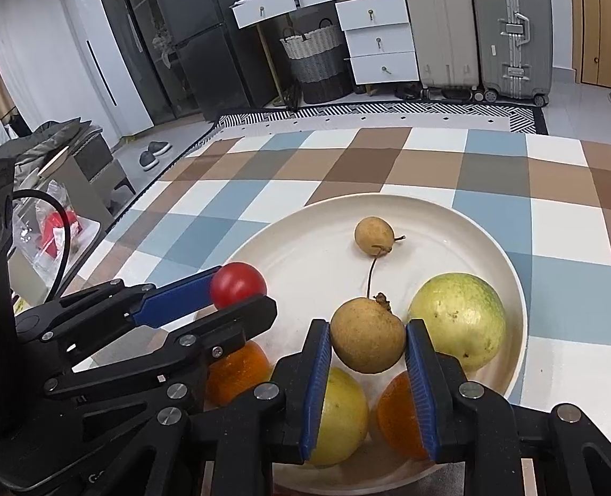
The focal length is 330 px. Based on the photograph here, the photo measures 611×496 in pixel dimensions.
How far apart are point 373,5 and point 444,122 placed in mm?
729

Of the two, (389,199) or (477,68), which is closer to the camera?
(389,199)

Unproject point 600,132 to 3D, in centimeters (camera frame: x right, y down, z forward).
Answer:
(133.3, -56.4, 97.8)

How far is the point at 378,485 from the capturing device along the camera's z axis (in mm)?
116

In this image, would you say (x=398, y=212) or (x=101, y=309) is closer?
(x=101, y=309)

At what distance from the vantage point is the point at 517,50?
3.601 ft

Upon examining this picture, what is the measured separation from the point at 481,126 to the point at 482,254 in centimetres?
136.9

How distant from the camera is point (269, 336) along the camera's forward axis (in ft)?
0.731

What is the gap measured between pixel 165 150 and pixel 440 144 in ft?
7.801

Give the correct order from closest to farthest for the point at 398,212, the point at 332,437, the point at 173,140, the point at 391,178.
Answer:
the point at 332,437 < the point at 398,212 < the point at 391,178 < the point at 173,140

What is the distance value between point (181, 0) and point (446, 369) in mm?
2487

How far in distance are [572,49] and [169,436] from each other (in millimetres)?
2378

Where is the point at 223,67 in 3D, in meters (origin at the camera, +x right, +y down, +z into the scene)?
(-0.610, -1.218, 1.950)

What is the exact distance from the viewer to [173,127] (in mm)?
2820

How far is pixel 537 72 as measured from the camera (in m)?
1.114

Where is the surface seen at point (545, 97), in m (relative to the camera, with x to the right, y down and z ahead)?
(1.178, -0.791, 1.196)

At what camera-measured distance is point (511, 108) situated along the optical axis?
1.304 meters

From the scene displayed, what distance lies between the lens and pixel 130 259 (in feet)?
1.219

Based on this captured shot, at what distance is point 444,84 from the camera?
1.464m

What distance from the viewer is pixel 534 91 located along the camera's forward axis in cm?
119.7

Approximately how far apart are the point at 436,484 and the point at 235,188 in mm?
367

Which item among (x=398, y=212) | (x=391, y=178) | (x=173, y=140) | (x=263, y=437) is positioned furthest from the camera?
(x=173, y=140)

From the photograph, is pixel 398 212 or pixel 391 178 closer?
pixel 398 212
